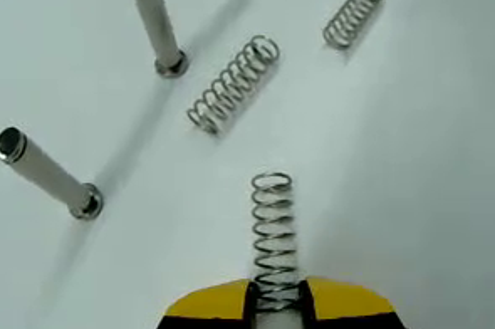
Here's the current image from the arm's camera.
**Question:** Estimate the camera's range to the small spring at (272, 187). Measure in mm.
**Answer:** 145 millimeters

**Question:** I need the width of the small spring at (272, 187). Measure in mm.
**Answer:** 16 millimeters

